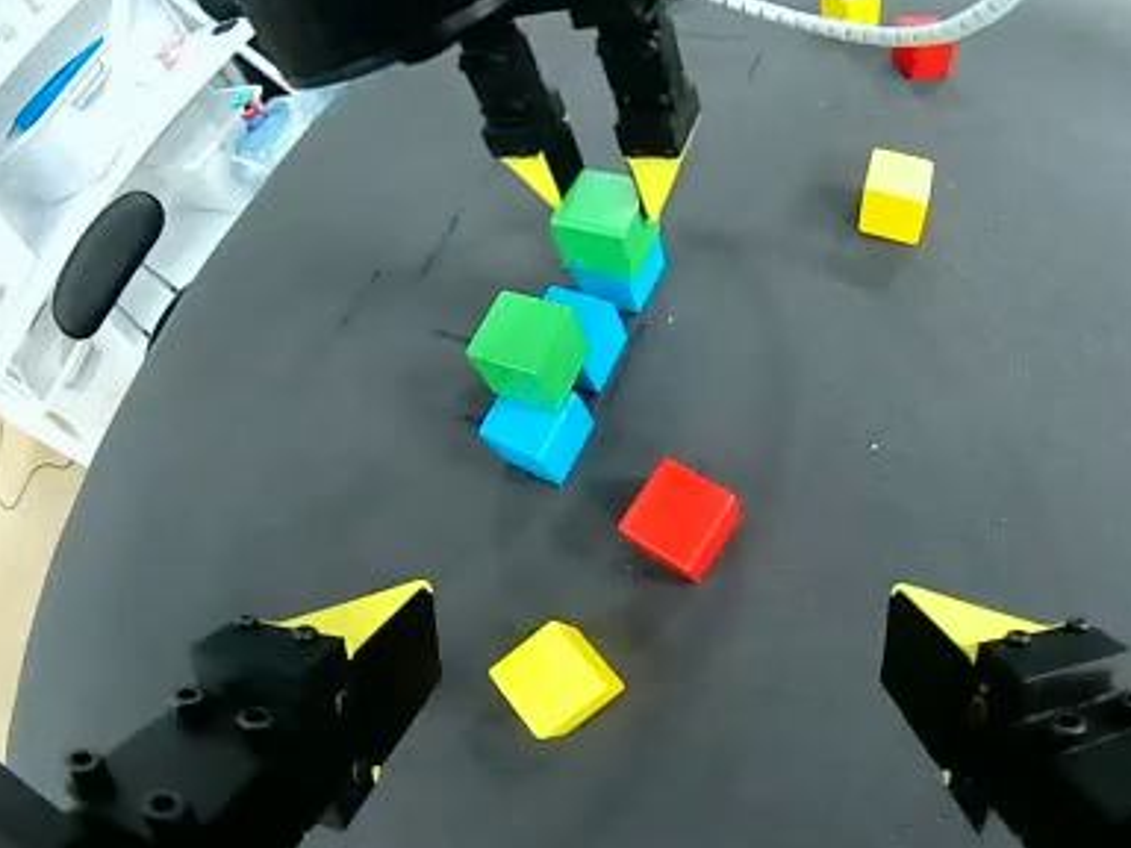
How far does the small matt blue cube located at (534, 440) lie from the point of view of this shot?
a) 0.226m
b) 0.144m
a) 0.226m
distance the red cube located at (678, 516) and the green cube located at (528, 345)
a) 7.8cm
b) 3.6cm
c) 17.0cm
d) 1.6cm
a) 7.8cm
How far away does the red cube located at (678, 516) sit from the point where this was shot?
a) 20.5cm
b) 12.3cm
a) 20.5cm
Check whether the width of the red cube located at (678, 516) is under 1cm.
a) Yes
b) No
b) No
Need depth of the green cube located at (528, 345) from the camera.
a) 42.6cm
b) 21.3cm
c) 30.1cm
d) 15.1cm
b) 21.3cm
